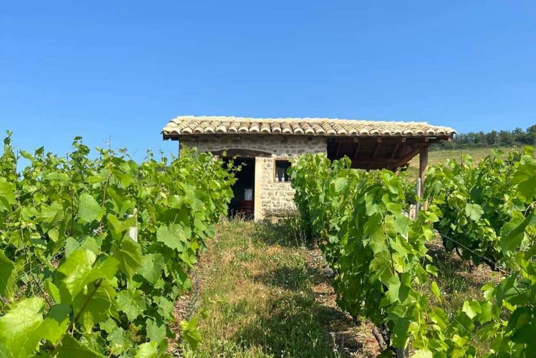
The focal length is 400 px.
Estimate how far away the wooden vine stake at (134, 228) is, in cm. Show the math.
Endpoints: (134, 207), (135, 241)
True span ≈ 18.0 cm
Span in pixels = √((135 - 134)² + (241 - 207)²) = 34 px
Distance = focal length · true span / span in pixels = 400 · 18.0 / 34 = 211.8 cm
